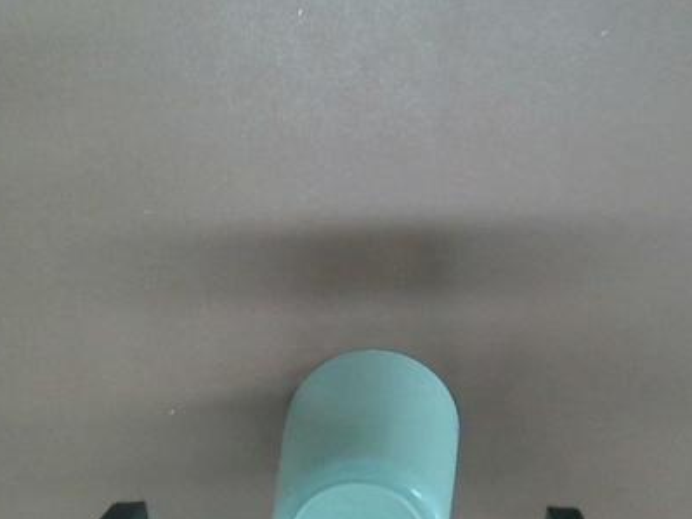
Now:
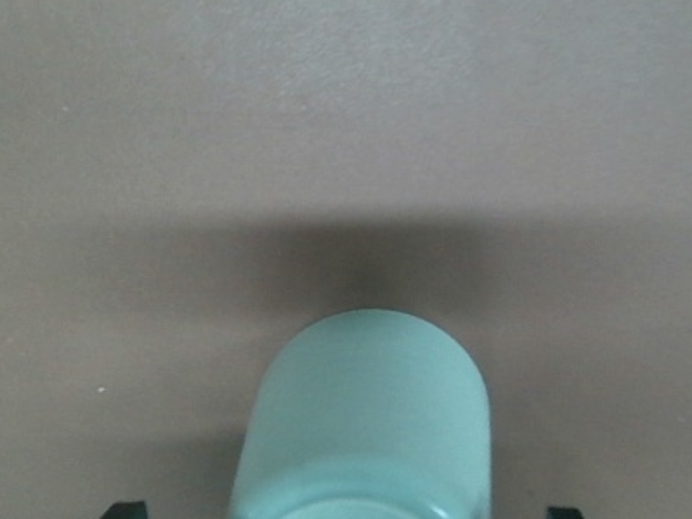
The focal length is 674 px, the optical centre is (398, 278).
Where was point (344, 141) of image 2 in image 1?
[346, 227]
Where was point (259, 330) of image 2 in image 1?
[286, 365]
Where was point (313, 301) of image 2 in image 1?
[325, 343]
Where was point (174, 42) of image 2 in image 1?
[222, 160]
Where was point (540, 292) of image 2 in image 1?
[493, 333]
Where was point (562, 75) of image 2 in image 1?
[504, 177]
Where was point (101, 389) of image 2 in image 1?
[169, 411]
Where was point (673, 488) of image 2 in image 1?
[599, 476]
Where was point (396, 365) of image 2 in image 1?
[386, 392]
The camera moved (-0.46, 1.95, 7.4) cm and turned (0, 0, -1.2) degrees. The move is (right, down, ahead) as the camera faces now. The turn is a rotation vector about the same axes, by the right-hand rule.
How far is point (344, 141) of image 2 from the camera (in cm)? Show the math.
In image 1: (346, 227)
Lens distortion: small
Without the rotation = (346, 227) rotated by (0, 0, 1.2) degrees = (347, 226)
Shift in y = 226 - 141 = 85 px
Pixels from centre = 226 - 278 = -52 px
Depth = (focal length * move down - pixels from centre * move ahead) / shift = (674 * 1.95 - (-52) * 7.4) / 85 = (1314.3 - (-384.8)) / 85 = 1699.1 / 85 = 20.0 cm
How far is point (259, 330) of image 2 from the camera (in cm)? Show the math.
In image 1: (286, 365)
Lens distortion: small
Without the rotation = (286, 365) rotated by (0, 0, 1.2) degrees = (284, 363)
Shift in y = 363 - 330 = 33 px
Pixels from centre = 363 - 278 = 85 px
Depth = (focal length * move down - pixels from centre * move ahead) / shift = (674 * 1.95 - 85 * 7.4) / 33 = (1314.3 - 629) / 33 = 685.3 / 33 = 20.8 cm
